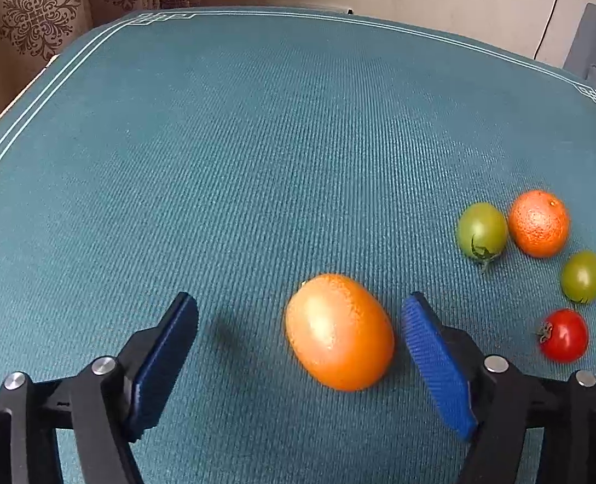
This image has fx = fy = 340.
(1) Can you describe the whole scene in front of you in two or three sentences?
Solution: A shiny, oval orange fruit or vegetable sits on a ribbed teal surface between my two black gripper fingers with blue pads. To the right are a round orange fruit with dimpled skin, two small green fruits and a small red one that looks like a cherry tomato. The surface has a pale decorative line along its far edge.
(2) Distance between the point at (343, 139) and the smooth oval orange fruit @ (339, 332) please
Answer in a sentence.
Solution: The actual distance between the point at (343, 139) and the smooth oval orange fruit @ (339, 332) is close to 0.137m.
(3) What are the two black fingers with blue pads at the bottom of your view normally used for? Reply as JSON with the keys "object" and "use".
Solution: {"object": "gripper fingers", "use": "grasping and holding objects"}
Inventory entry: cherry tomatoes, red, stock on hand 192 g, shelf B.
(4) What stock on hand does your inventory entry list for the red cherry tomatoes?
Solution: The entry lists 192 g of red cherry tomatoes on hand.
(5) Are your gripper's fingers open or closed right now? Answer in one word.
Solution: Open
